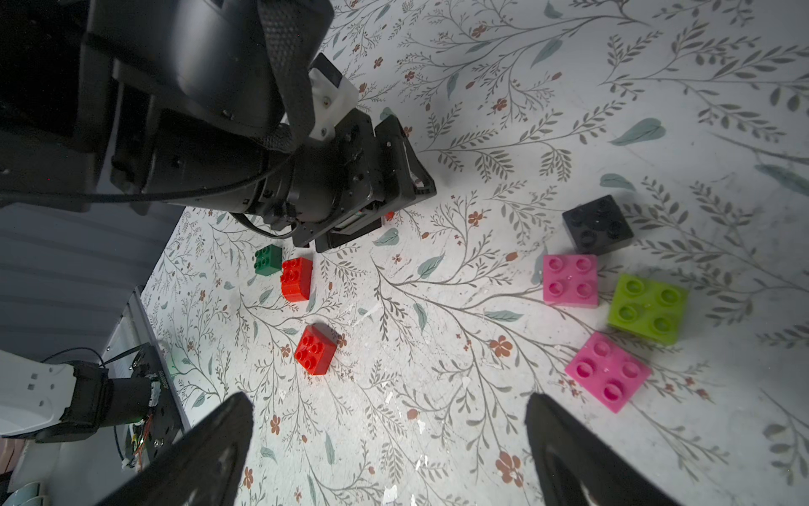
- sideways offset of the dark green brick located at (268, 260) from fingertips: 0.170 meters to the left
- the lime green brick located at (647, 308) horizontal side vs hand: right
- the black brick located at (597, 224) height off gripper centerline, wrist view: 0.014 meters up
- remaining fingertip advance to the black brick located at (597, 224): 0.120 meters
